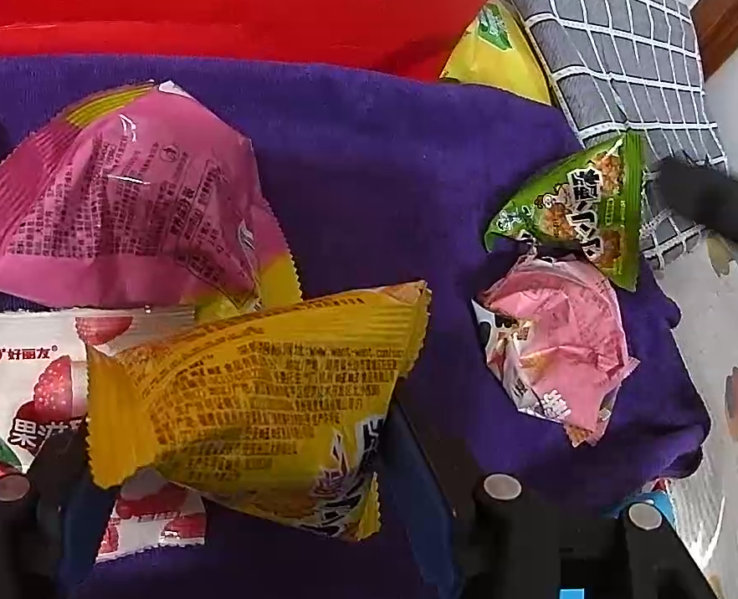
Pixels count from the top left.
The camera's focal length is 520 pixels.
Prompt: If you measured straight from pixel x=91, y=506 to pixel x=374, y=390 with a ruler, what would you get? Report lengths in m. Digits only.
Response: 0.058

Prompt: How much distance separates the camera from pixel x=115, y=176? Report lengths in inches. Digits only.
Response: 4.7

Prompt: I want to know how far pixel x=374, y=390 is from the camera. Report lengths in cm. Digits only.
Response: 10.2

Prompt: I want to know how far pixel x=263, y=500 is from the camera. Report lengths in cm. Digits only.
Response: 9.5

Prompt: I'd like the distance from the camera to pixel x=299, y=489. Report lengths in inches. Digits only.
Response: 3.7

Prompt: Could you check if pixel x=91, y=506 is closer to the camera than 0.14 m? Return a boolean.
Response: True

